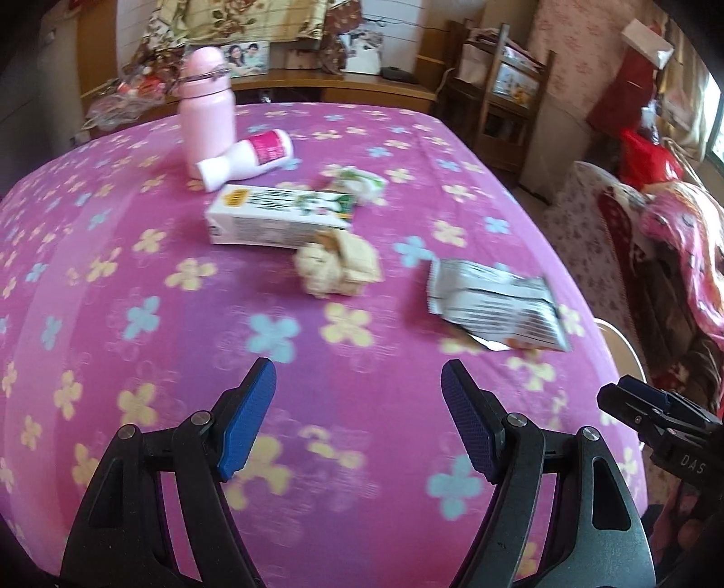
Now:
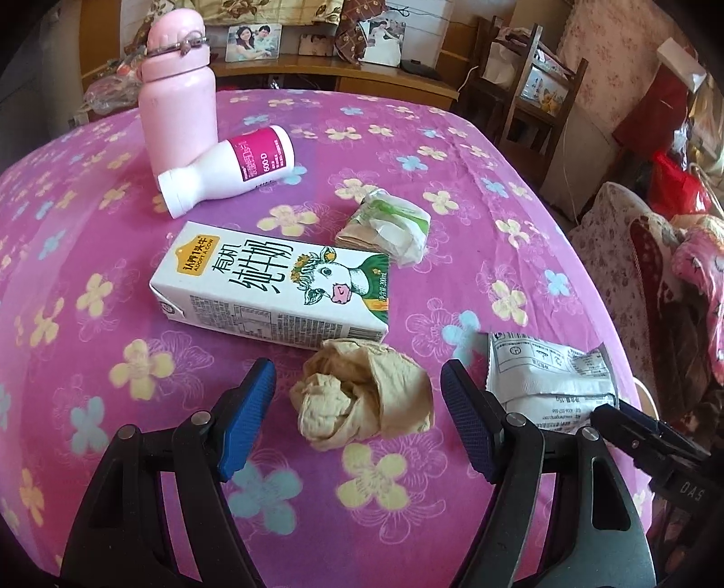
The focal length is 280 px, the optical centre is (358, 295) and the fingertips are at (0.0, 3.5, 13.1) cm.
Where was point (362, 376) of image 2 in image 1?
[333, 243]
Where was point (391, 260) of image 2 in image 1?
[354, 198]
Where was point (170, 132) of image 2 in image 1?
[203, 134]
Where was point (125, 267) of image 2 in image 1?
[173, 222]
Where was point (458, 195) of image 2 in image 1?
[414, 171]
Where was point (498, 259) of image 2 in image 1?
[442, 208]
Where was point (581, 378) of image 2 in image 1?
[514, 286]
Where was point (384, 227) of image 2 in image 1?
[351, 183]
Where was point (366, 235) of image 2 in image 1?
[339, 188]
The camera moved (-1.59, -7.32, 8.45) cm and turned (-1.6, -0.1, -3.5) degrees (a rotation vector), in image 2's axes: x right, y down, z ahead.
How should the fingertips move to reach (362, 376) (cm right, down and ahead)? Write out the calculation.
Same point in image 1: (333, 243)
Lens distortion: small
Corrected for the turn = (333, 243) rotated by (1.6, 0.1, 3.5) degrees = (337, 233)
Shift in y = 233 - 376 = -143 px
Pixels from centre = 233 - 295 = -62 px
Depth = (focal length * move down - pixels from centre * move ahead) / shift = (280 * (-7.32) - (-62) * 8.45) / (-143) = (-2049.6 - (-523.9)) / (-143) = -1525.7 / (-143) = 10.7 cm
Right of the camera = (x - centre x) * depth / focal length = (362 - 358) * 10.7 / 280 = 0.2 cm
Down from the camera = (y - centre y) * depth / focal length = (376 - 295) * 10.7 / 280 = 3.1 cm
Offset = (right, down, depth) - fingertips = (0.2, 3.1, 10.7) - (0.0, 3.5, 13.1) = (0.2, -0.4, -2.4) cm
Between the fingers? yes
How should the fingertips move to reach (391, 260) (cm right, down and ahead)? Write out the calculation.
Same point in image 1: (354, 198)
Lens distortion: too large to triangulate
Depth: about 15.4 cm
Right of the camera = (x - centre x) * depth / focal length = (391 - 358) * 15.4 / 280 = 1.8 cm
Down from the camera = (y - centre y) * depth / focal length = (260 - 295) * 15.4 / 280 = -1.9 cm
Offset = (right, down, depth) - fingertips = (1.8, -1.9, 15.4) - (0.0, 3.5, 13.1) = (1.8, -5.4, 2.3) cm
Between the fingers? no
